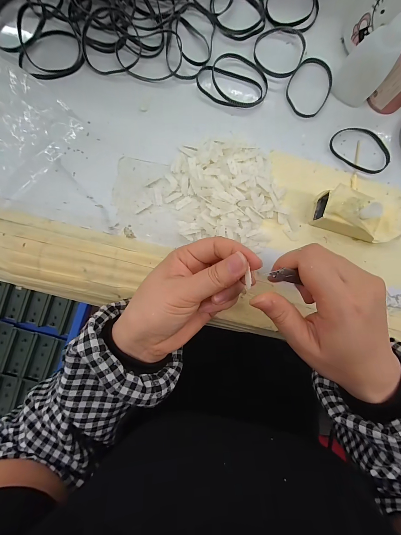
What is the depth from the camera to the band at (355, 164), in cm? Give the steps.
Edge pixels: (336, 132), (387, 166)
Actual size parallel to the image plane ≈ 7.1 cm
Size in pixels = √((387 - 336)² + (166 - 132)²) = 61 px
Focal length ≈ 240 px
Distance from the camera = focal length · actual size / size in pixels = 240 · 7.1 / 61 = 27.9 cm
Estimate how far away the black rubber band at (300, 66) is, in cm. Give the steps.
Edge pixels: (310, 57), (310, 118)
Actual size parallel to the image plane ≈ 6.9 cm
Size in pixels = 118 - 57 = 61 px
Distance from the camera = focal length · actual size / size in pixels = 240 · 6.9 / 61 = 27.1 cm
